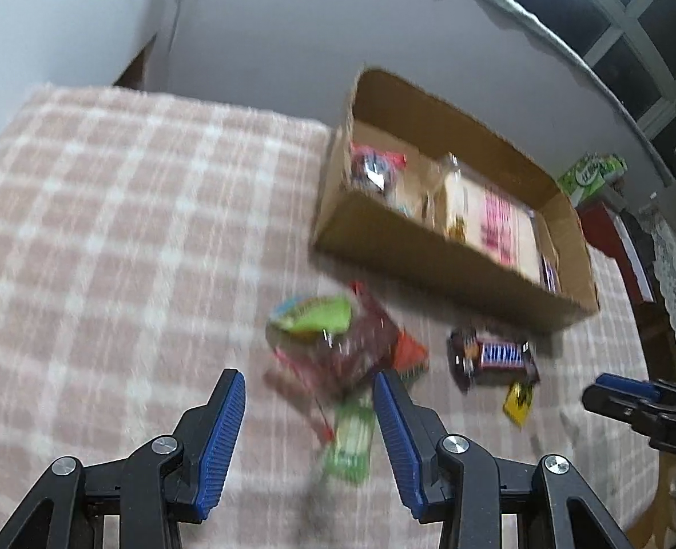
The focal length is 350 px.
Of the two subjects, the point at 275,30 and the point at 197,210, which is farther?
the point at 275,30

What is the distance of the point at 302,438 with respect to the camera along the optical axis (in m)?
0.168

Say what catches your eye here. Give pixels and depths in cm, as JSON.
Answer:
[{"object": "yellow packet", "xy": [517, 402], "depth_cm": 23.6}]

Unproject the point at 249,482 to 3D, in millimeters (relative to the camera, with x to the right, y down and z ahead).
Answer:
(-41, 101, 145)

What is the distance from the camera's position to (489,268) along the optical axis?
20.9 cm

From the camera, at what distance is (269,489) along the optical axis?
5.80 inches

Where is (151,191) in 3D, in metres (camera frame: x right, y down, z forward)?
(-0.119, -0.054, 0.199)

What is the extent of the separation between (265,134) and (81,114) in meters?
0.154

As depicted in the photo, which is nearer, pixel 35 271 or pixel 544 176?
pixel 35 271

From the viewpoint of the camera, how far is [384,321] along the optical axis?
0.624 feet

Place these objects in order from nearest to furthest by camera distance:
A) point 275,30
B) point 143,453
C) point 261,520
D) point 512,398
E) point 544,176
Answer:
point 143,453, point 261,520, point 512,398, point 544,176, point 275,30

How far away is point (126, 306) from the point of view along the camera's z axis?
162mm

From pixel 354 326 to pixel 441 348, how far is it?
89 mm

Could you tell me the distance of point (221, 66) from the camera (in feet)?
1.973

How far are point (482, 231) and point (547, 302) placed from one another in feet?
0.243

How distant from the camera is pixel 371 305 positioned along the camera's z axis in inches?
7.75

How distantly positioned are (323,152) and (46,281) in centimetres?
22.5

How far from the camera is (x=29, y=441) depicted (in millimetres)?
106
